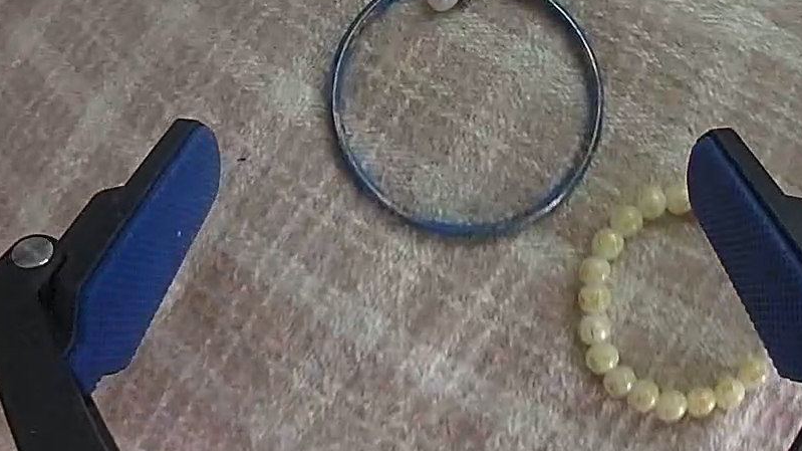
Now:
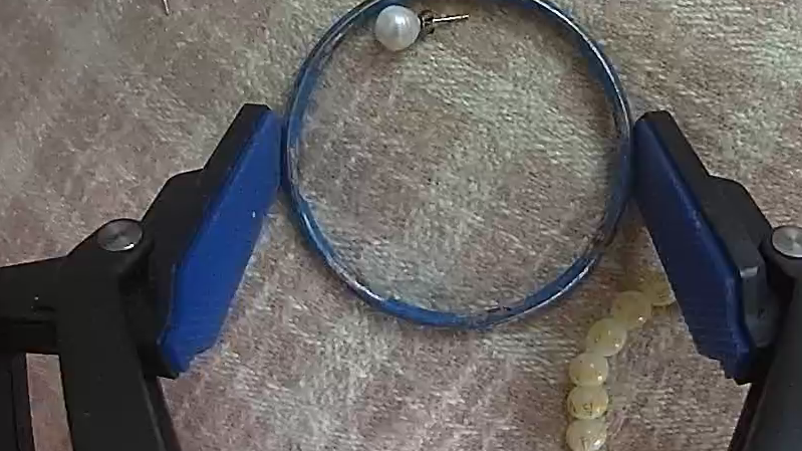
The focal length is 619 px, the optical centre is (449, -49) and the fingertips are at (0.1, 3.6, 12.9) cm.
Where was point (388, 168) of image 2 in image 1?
[436, 107]
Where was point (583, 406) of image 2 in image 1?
[591, 300]
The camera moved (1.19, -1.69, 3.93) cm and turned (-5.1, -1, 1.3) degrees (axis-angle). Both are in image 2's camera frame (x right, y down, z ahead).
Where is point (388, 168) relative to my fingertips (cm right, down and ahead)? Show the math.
Match in image 1: (436, 107)
Lens distortion: small
Corrected for the turn = (436, 107) rotated by (5.1, 1, -1.3) degrees = (450, 50)
Parallax in y = 50 − 168 = -118 px
Pixels from centre = 50 − (-49) = 99 px
Depth = (focal length × move down − pixels from centre × move ahead) / parallax = (619 × (-1.69) − 99 × 3.93) / (-118) = (-1046.11 − 389.07) / (-118) = -1435.18 / (-118) = 12.2 cm
Right of the camera ≈ -1.2 cm
Down from the camera ≈ 4.5 cm
Offset = (right, down, depth) − fingertips = (-1.2, 4.5, 12.2) − (0.1, 3.6, 12.9) = (-1.3, 0.9, -0.7) cm
Between the fingers? yes
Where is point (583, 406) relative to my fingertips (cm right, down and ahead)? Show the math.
Match in image 1: (591, 300)
Lens distortion: too large to triangulate
Depth ≈ 9.1 cm
Right of the camera ≈ 2.5 cm
Down from the camera ≈ 8.5 cm
Offset = (right, down, depth) − fingertips = (2.5, 8.5, 9.1) − (0.1, 3.6, 12.9) = (2.4, 4.9, -3.8) cm
Between the fingers? no
